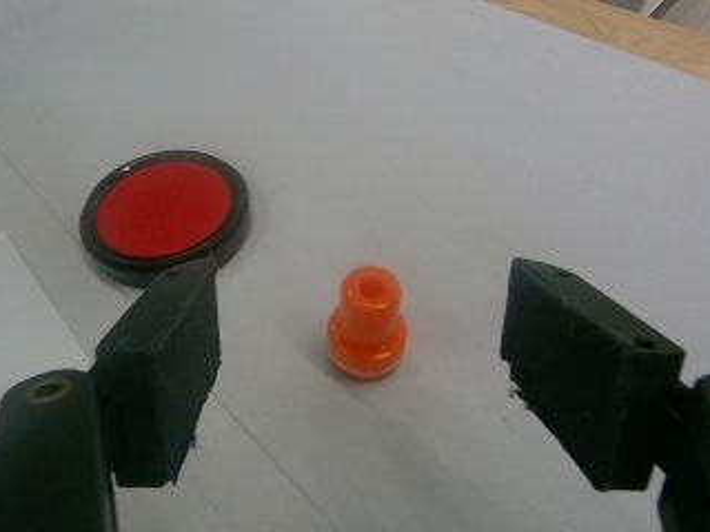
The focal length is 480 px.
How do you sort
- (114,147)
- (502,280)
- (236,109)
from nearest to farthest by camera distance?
(502,280) < (114,147) < (236,109)

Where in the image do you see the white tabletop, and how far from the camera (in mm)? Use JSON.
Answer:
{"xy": [515, 134], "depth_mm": 244}

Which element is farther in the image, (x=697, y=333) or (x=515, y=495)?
(x=697, y=333)

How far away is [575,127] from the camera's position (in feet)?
0.813

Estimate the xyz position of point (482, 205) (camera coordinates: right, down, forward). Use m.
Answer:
(0.055, -0.026, 0.213)

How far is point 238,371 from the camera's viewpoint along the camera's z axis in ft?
0.535

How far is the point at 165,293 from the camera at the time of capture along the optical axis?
8.0 centimetres

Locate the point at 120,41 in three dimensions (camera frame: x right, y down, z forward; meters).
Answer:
(-0.150, -0.144, 0.296)

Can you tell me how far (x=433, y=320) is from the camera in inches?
6.99

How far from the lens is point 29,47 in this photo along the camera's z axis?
291mm

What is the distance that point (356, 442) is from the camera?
0.150 meters

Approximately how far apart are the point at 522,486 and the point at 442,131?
16.6 cm

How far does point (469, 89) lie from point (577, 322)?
21.6 centimetres

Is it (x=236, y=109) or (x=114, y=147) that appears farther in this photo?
(x=236, y=109)

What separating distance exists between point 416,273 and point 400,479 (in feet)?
0.251

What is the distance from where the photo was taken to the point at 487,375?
0.541 ft

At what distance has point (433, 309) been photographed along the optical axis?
0.591ft

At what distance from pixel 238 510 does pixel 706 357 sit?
6.33 inches
